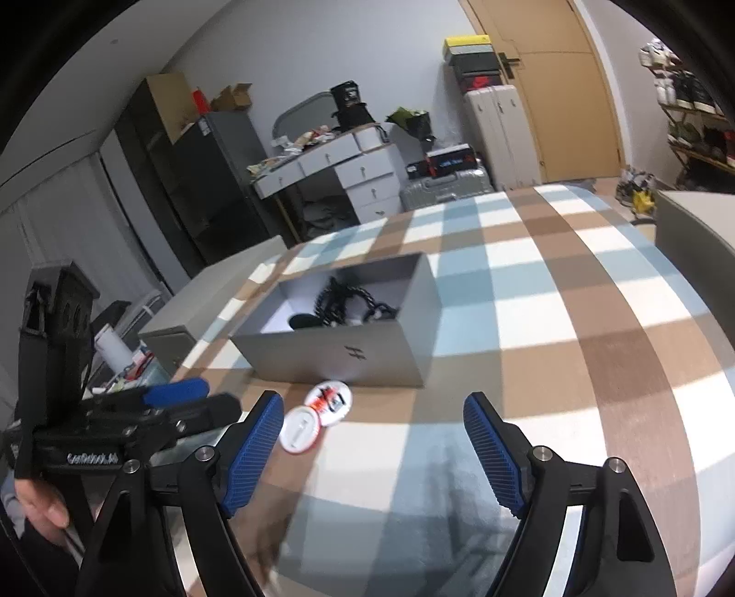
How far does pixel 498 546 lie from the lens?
97 millimetres

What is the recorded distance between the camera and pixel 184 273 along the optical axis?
246.7 cm

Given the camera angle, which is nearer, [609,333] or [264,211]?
[609,333]

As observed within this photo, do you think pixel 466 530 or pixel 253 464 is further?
pixel 466 530

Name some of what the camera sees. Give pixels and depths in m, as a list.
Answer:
- checked tablecloth [574,294]: 0.210 m

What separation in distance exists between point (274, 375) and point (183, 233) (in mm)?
2683

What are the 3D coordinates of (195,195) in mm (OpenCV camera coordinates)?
(-1459, -1003, 1793)

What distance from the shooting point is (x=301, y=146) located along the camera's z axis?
1559 millimetres

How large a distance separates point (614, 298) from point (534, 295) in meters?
0.081

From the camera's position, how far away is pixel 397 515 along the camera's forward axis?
0.133 m

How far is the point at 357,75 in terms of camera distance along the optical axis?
143.7 centimetres

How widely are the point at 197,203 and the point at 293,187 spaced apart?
2.739ft

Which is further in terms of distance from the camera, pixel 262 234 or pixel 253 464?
pixel 262 234

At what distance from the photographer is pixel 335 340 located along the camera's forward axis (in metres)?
0.199

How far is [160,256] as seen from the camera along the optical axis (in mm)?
2362

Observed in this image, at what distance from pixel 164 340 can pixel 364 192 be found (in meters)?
1.425

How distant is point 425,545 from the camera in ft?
0.370

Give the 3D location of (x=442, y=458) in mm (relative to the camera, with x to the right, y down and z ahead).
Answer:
(40, 84, 154)
